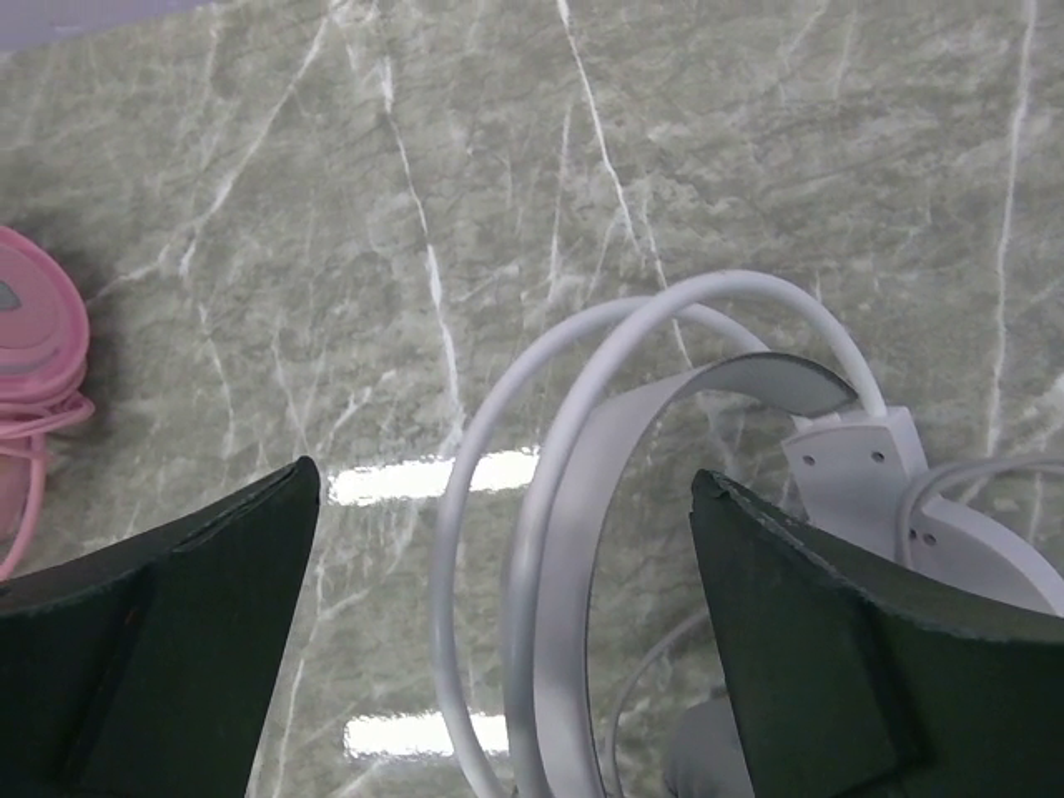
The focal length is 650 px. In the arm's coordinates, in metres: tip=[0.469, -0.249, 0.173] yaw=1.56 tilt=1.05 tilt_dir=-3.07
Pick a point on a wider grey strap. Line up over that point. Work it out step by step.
Wider grey strap: at (574, 757)
Going straight down, the gripper lands at: (568, 495)
Gap right in the picture ~ 0.015 m
Gap up in the picture ~ -0.064 m
Picture right, in the arm's axes = (cos(yaw), sin(yaw)) = (cos(1.56), sin(1.56)) = (0.011, 1.000)
Picture up, in the arm's axes = (-sin(yaw), cos(yaw)) = (-1.000, 0.011)
Move = gap right * picture right + gap up * picture up = 0.015 * (0.011, 1.000) + (-0.064) * (-1.000, 0.011) = (0.064, 0.014) m
Goal = tip + move = (0.469, -0.249) + (0.064, 0.014) = (0.533, -0.235) m
Length of the move = sqrt(0.064**2 + 0.014**2) = 0.066 m
Lined up before the move (within 0.02 m)? 0.066 >= 0.02, so no
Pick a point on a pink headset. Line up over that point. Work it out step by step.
Pink headset: at (42, 308)
Going straight down, the gripper lands at: (568, 495)
Gap right in the picture ~ -0.256 m
Gap up in the picture ~ 0.088 m
Picture right, in the arm's axes = (cos(yaw), sin(yaw)) = (cos(1.56), sin(1.56)) = (0.011, 1.000)
Picture up, in the arm's axes = (-sin(yaw), cos(yaw)) = (-1.000, 0.011)
Move = gap right * picture right + gap up * picture up = -0.256 * (0.011, 1.000) + 0.088 * (-1.000, 0.011) = (-0.091, -0.255) m
Goal = tip + move = (0.469, -0.249) + (-0.091, -0.255) = (0.378, -0.504) m
Length of the move = sqrt((-0.091)**2 + (-0.255)**2) = 0.271 m
Lined up before the move (within 0.02 m)? 0.271 >= 0.02, so no
